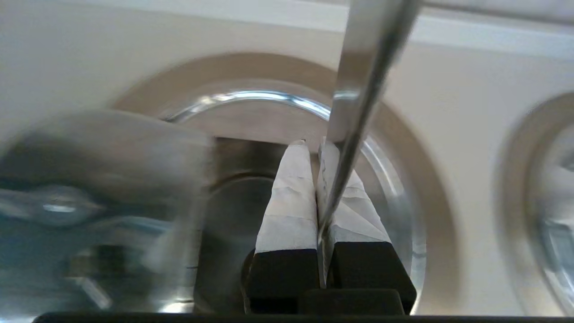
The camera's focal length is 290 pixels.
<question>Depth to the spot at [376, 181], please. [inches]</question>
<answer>10.4 inches</answer>
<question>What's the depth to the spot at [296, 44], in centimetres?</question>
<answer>29.6 centimetres</answer>
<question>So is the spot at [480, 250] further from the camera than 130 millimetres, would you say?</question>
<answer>Yes</answer>
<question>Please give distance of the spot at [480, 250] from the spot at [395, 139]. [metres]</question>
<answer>0.118 metres</answer>
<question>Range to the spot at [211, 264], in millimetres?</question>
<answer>221 millimetres</answer>
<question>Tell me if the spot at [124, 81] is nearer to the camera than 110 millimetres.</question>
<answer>No</answer>
